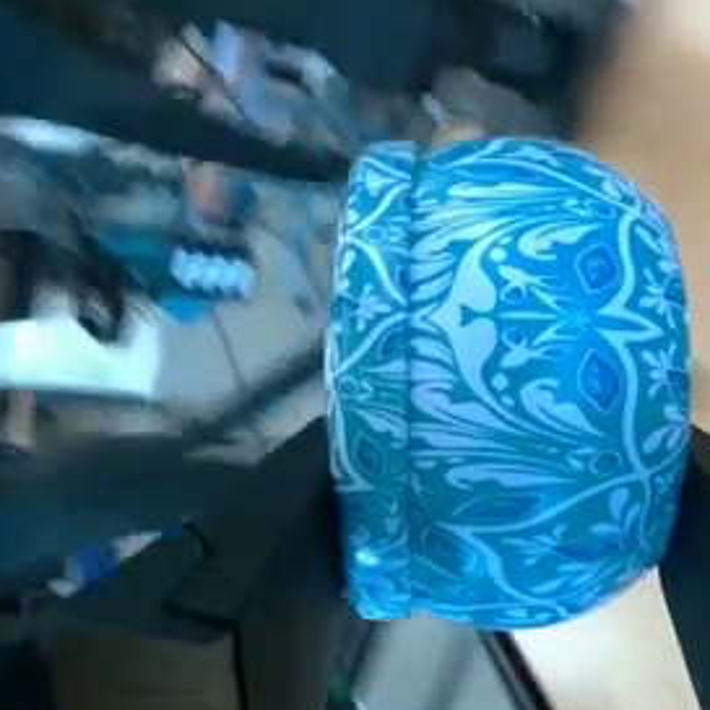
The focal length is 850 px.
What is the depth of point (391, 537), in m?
0.086
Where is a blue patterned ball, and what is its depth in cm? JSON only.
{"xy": [513, 386], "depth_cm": 8.3}
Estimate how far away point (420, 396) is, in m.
0.083
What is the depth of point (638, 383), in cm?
8.4
